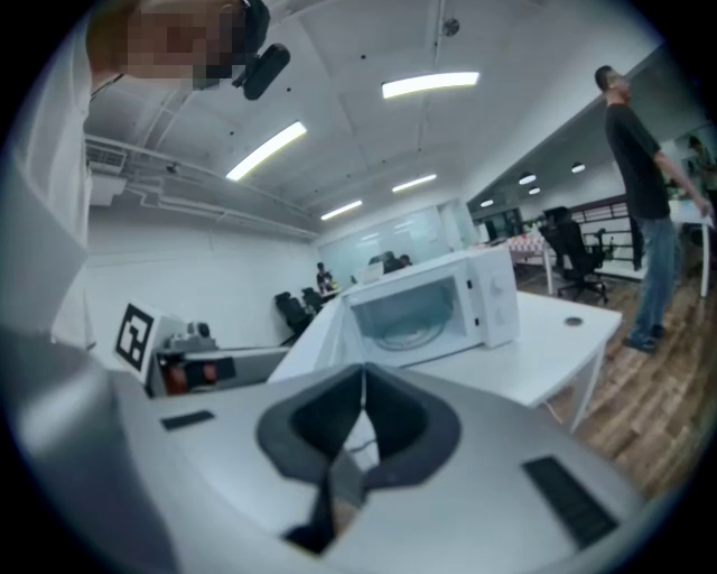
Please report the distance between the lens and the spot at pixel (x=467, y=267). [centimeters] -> 37 cm
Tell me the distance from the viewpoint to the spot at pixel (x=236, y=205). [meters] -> 2.78 m
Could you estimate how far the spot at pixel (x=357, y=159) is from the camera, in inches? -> 149 in
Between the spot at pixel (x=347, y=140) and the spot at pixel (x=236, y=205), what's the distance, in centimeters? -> 270 cm
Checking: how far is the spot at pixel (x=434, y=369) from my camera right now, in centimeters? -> 39 cm
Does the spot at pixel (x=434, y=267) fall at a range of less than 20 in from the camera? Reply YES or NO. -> YES
